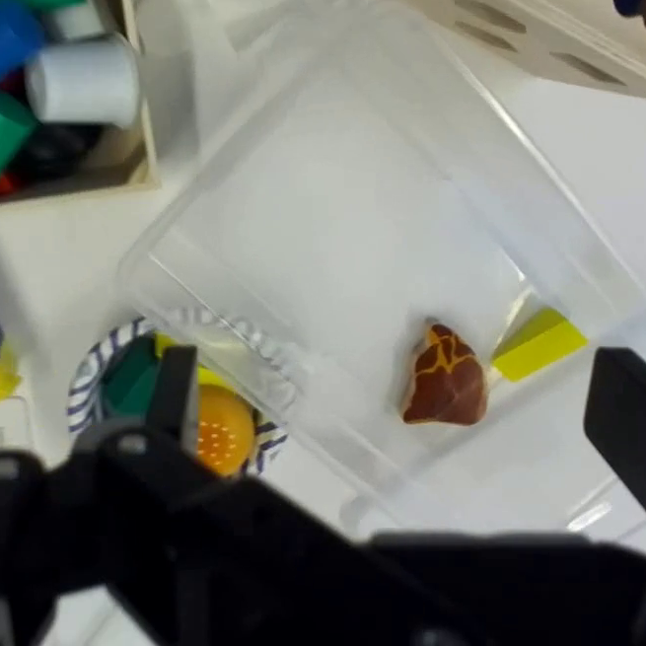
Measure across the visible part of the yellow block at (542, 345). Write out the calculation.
Real span ~ 5.9 cm
Edge pixels: (507, 377), (568, 322)
Span in pixels = sqrt((568 - 507)**2 + (377 - 322)**2) = 82 px
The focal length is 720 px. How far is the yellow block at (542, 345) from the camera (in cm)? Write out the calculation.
Distance from the camera = focal length * real span / span in pixels = 720 * 5.9 / 82 = 51.8 cm
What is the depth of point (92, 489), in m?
0.11
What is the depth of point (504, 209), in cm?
50.0
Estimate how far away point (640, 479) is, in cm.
13.9
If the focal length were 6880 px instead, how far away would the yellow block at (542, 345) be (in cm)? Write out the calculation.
Distance from the camera = focal length * real span / span in pixels = 6880 * 5.9 / 82 = 495.0 cm
